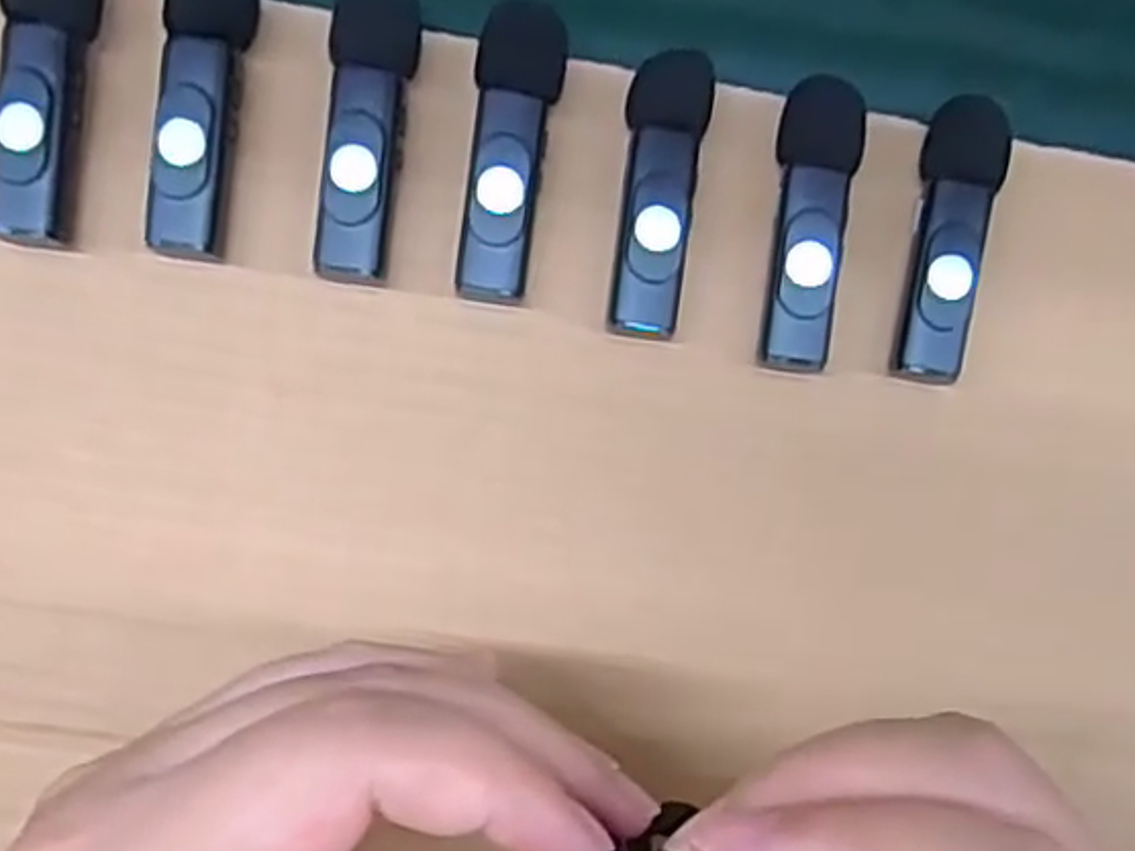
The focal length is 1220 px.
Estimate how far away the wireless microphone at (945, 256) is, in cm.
28.2
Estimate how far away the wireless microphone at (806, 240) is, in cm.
27.9
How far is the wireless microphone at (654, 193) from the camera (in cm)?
27.5
